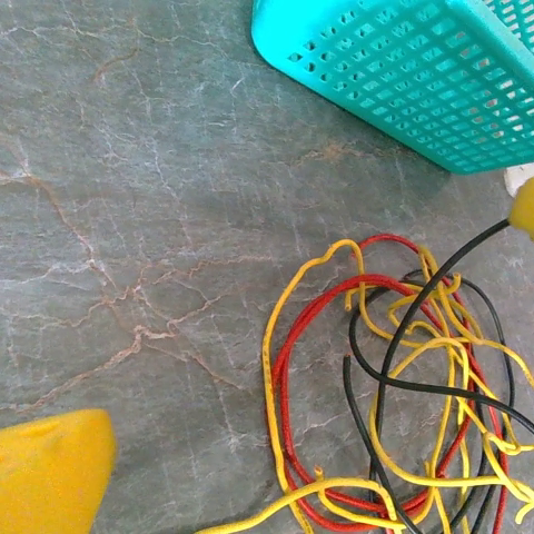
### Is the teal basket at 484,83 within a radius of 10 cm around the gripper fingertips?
no

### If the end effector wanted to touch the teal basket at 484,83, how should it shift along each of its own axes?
right 8.0 cm / up 6.0 cm / forward 17.1 cm

